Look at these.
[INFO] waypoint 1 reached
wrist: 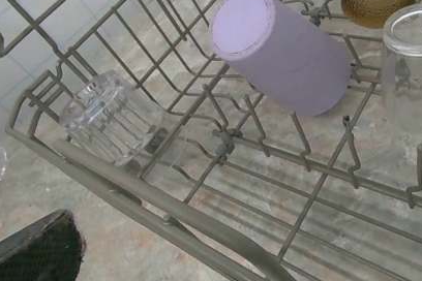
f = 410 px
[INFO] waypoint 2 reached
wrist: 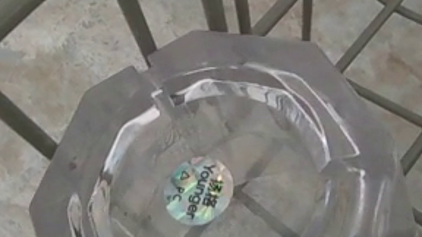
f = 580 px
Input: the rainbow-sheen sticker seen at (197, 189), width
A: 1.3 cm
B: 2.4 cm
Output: A
